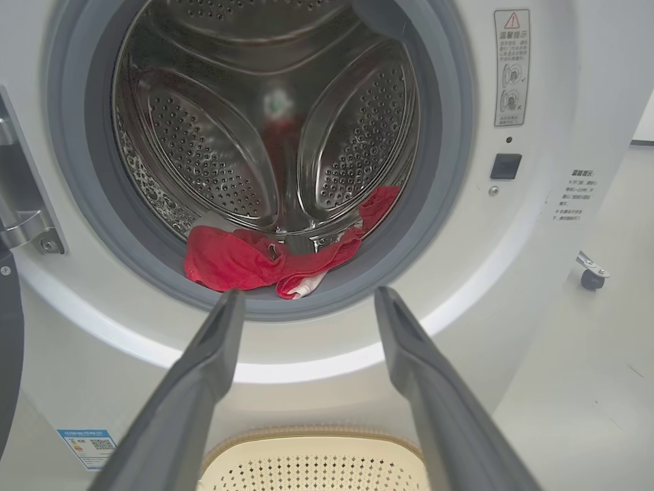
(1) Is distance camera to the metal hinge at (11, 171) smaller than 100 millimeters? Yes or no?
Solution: No
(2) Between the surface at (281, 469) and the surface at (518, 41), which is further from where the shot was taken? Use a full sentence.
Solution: Of the pair the surface at (518, 41) and the surface at (281, 469), the one farther out is the surface at (281, 469).
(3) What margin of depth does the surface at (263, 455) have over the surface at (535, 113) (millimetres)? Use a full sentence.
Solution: The extra depth of the surface at (263, 455) over the surface at (535, 113) is 147 millimeters.
